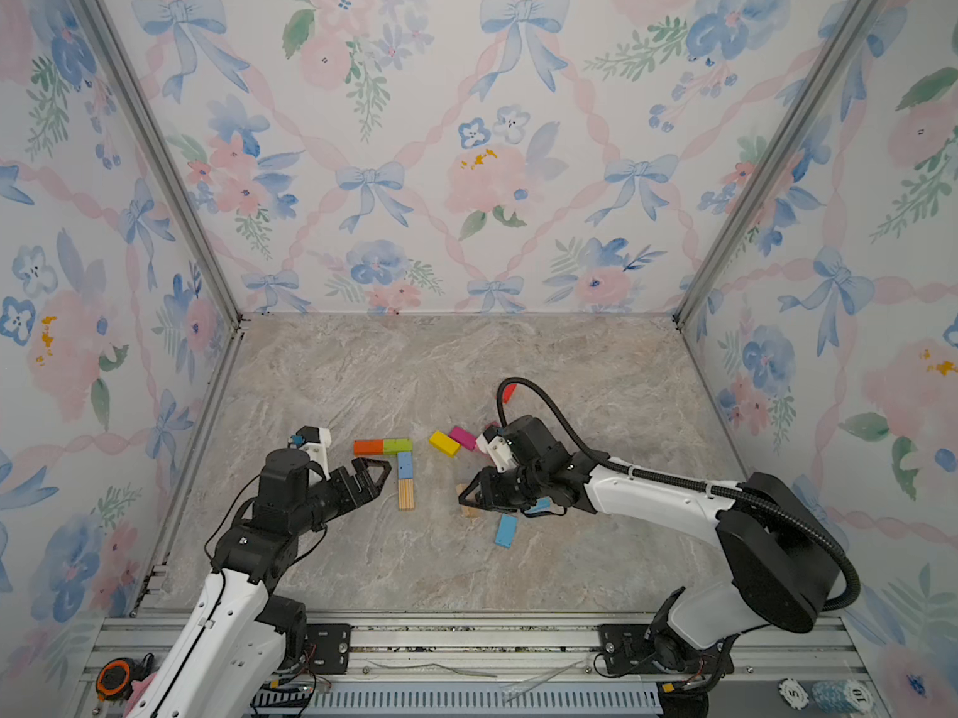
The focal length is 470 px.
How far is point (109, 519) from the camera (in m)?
0.79
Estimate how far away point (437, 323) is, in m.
1.23
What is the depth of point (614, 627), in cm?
77.8
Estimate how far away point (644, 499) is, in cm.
55.6
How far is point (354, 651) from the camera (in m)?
0.77
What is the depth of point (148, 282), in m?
0.91
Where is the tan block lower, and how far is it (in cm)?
(405, 487), 92.3 cm
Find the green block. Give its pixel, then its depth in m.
(391, 446), 0.982 m
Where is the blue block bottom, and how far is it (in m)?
(509, 526), 0.884 m
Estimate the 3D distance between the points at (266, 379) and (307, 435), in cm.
43.1
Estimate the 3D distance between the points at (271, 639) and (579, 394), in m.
0.78
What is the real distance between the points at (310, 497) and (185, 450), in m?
0.53
